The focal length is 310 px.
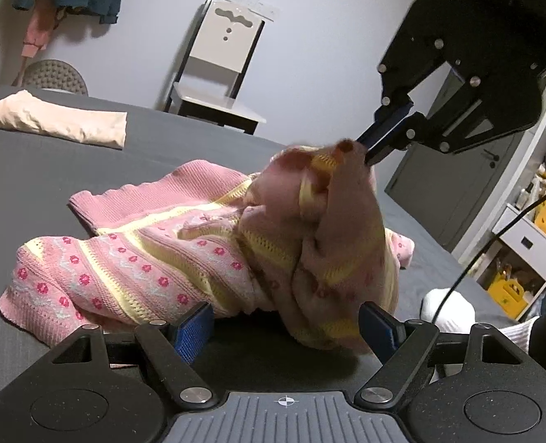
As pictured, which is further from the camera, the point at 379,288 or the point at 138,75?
the point at 138,75

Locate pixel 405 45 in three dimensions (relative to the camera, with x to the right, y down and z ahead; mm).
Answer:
(83, -113, 157)

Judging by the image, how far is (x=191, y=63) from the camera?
1.49 meters

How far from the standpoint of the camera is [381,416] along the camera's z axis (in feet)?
0.17

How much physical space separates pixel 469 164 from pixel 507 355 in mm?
2535

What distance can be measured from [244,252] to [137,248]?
75 millimetres

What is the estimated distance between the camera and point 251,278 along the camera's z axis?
0.20 metres

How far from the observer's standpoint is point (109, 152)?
1.152ft

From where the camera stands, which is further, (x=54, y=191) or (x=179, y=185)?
(x=179, y=185)

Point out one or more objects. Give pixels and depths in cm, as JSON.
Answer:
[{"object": "pink knit sweater", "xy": [188, 252], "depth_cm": 19.0}, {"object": "grey bench", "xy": [39, 177], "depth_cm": 24.0}]

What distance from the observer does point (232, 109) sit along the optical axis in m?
1.33

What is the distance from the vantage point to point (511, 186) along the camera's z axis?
1.70 m

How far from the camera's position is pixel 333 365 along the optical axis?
8.43 inches

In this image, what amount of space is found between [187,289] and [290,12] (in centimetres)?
187.0

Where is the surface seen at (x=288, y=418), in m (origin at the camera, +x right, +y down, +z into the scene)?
(0.003, 0.040, 0.053)

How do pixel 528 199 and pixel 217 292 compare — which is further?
pixel 528 199

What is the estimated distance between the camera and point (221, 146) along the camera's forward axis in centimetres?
55.6

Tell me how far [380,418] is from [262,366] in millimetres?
153
